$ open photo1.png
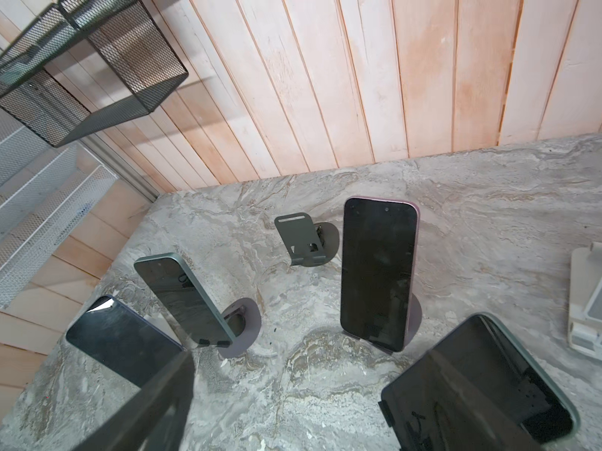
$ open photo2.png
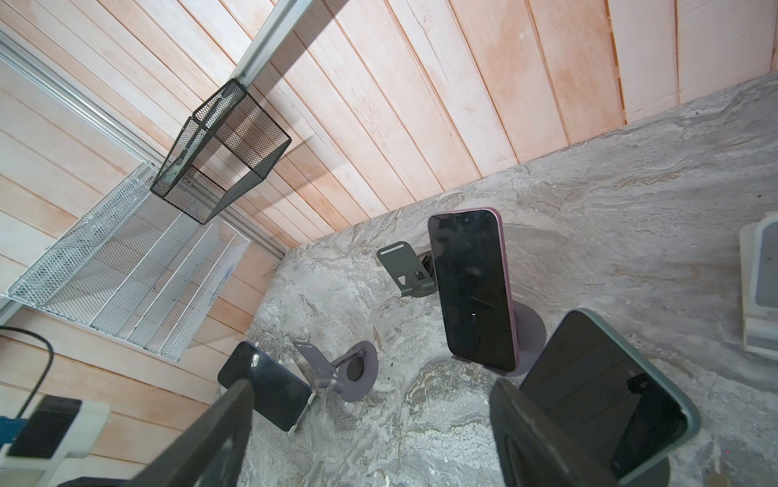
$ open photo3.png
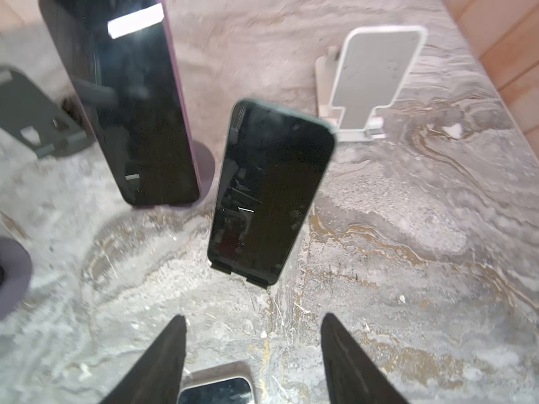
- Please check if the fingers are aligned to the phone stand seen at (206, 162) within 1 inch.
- No
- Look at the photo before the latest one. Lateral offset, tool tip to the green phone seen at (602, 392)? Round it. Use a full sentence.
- The TCP must translate sideways to align with the green phone seen at (602, 392), by 5 inches right.
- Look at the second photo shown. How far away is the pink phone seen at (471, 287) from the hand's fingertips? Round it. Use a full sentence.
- Distance from the claw tips to the pink phone seen at (471, 287) is estimated at 7 inches.
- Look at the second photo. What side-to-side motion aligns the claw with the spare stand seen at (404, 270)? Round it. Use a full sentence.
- Laterally, the spare stand seen at (404, 270) lies away from the gripper tips by 2 inches right.
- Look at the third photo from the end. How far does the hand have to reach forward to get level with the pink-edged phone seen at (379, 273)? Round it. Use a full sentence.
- Projected onto the approach axis, the distance from the fingertips to the pink-edged phone seen at (379, 273) comes to 5 inches.
